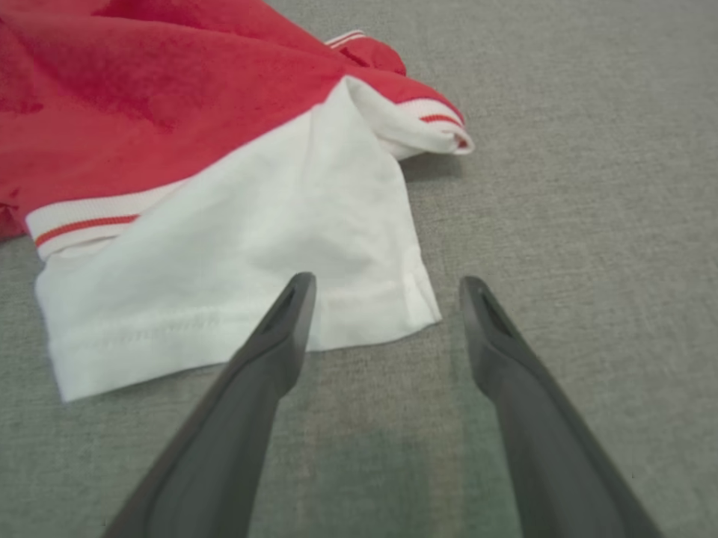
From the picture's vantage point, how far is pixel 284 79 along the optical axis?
136mm

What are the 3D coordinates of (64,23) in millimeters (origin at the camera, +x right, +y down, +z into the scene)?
(-119, -100, 150)

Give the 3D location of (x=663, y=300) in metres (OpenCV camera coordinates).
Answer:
(0.099, 0.010, 0.109)

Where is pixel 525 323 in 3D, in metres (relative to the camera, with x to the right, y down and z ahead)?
(0.052, 0.017, 0.110)

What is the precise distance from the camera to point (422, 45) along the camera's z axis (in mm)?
171

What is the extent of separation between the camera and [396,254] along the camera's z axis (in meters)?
0.113

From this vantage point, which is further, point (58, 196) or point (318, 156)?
point (58, 196)

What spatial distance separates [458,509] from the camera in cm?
9.4

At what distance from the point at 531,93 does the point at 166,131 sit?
0.153 meters

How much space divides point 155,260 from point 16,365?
0.204 feet

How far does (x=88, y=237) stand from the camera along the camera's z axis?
0.121 metres

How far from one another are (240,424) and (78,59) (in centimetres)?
16.8

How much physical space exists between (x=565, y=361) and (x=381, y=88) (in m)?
0.109

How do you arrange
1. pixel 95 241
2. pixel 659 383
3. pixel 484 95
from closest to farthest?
pixel 659 383 → pixel 95 241 → pixel 484 95

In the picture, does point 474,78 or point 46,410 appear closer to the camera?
point 46,410

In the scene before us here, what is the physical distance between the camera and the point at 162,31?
13.9cm

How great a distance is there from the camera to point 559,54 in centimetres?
16.1

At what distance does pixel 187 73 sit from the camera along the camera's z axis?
5.58 inches

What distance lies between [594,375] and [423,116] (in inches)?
3.89

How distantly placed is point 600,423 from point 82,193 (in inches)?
7.25

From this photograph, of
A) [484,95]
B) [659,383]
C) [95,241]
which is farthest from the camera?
[484,95]

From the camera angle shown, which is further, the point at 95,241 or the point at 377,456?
the point at 95,241

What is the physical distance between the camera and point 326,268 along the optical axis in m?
0.115
